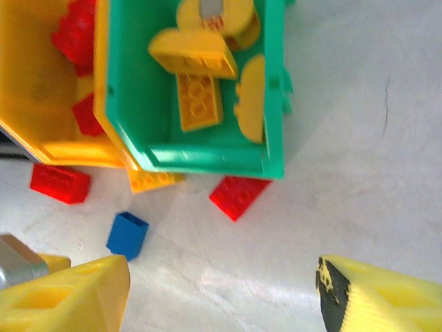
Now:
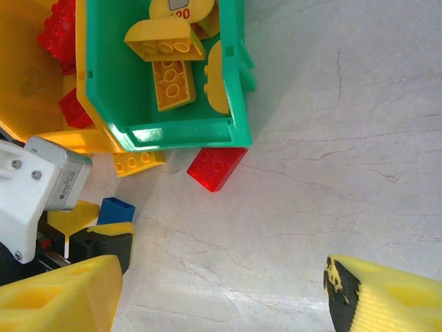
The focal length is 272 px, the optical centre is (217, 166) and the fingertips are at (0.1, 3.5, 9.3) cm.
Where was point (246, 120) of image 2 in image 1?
[282, 154]
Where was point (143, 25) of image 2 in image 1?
[171, 36]
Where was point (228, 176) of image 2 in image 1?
[252, 204]
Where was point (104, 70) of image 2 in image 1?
[126, 85]
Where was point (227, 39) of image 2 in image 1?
[271, 68]
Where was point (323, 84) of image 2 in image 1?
[367, 114]
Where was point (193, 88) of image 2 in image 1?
[221, 107]
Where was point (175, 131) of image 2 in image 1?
[199, 155]
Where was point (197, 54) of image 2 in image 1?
[229, 72]
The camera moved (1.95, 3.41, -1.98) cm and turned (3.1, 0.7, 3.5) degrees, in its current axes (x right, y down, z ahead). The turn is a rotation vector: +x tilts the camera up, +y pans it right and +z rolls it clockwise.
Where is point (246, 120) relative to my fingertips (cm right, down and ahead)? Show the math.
Same point in image 1: (282, 154)
Lens distortion: small
Corrected for the turn = (282, 154) rotated by (-3.1, -0.7, -3.5) degrees = (278, 165)
Shift in y = 165 - 120 = 45 px
Pixels from centre = 165 - 166 = -1 px
Depth = (focal length * move down - pixels from centre * move ahead) / shift = (272 * 3.41 - (-1) * (-1.98)) / 45 = (927.52 - 1.98) / 45 = 925.54 / 45 = 20.6 cm
Right of the camera = (x - centre x) * depth / focal length = (246 - 217) * 20.6 / 272 = 2.2 cm
Down from the camera = (y - centre y) * depth / focal length = (120 - 166) * 20.6 / 272 = -3.5 cm
From the fingertips = (right, down, depth) - fingertips = (2.2, -3.5, 20.6) - (0.1, 3.5, 9.3) = (2.1, -7.0, 11.3) cm
Between the fingers? no
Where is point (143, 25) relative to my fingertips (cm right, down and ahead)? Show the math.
Same point in image 1: (171, 36)
Lens distortion: small
Corrected for the turn = (171, 36) rotated by (-3.1, -0.7, -3.5) degrees = (161, 56)
Shift in y = 56 - 25 = 31 px
Pixels from centre = 56 - 166 = -110 px
Depth = (focal length * move down - pixels from centre * move ahead) / shift = (272 * 3.41 - (-110) * (-1.98)) / 31 = (927.52 - 217.8) / 31 = 709.72 / 31 = 22.9 cm
Right of the camera = (x - centre x) * depth / focal length = (143 - 217) * 22.9 / 272 = -6.2 cm
Down from the camera = (y - centre y) * depth / focal length = (25 - 166) * 22.9 / 272 = -11.9 cm
From the fingertips = (right, down, depth) - fingertips = (-6.2, -11.9, 22.9) - (0.1, 3.5, 9.3) = (-6.3, -15.4, 13.6) cm
Between the fingers? no
